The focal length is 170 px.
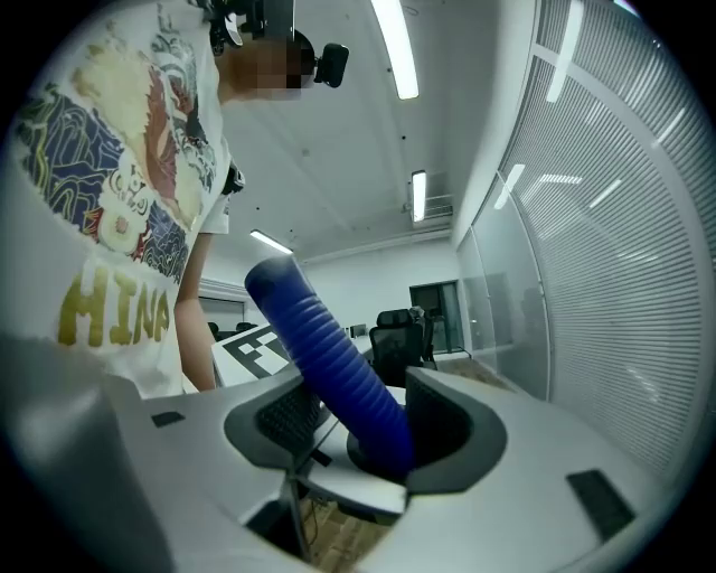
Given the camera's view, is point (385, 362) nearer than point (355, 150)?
Yes

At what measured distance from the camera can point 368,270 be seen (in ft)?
14.775

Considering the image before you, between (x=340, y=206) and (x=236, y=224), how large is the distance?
2.569 m

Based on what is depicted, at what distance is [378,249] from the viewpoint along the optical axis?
14.925 feet

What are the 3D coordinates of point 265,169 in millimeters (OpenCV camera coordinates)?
(-1638, -1970, 2311)

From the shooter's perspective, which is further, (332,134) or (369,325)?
(369,325)

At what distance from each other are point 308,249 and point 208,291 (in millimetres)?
3027

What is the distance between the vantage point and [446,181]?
2.869 meters

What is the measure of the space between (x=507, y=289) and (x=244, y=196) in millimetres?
4619

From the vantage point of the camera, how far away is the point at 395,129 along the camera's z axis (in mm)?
1939

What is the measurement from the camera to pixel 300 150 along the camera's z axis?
2.136m

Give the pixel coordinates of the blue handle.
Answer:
(330, 359)

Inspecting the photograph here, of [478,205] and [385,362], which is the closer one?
[385,362]

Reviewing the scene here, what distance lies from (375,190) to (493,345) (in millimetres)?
3457

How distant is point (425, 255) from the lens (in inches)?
163.48

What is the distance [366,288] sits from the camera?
4408mm

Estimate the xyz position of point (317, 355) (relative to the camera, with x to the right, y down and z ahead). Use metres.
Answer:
(-0.023, 0.036, 0.081)

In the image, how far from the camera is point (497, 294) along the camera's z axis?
1956mm
